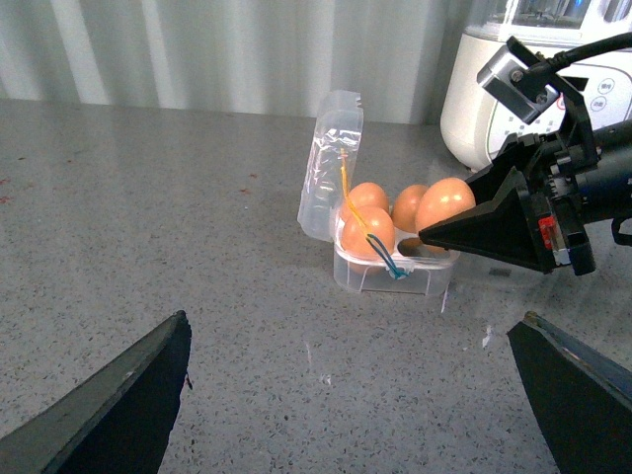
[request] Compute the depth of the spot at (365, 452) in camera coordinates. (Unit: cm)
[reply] 20.9 cm
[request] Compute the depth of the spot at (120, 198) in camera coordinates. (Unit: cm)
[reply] 43.7 cm
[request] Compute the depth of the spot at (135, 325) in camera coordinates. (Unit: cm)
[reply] 27.8 cm
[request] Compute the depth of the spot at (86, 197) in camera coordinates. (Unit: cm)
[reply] 43.6 cm
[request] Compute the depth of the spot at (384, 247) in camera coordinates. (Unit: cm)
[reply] 29.9 cm
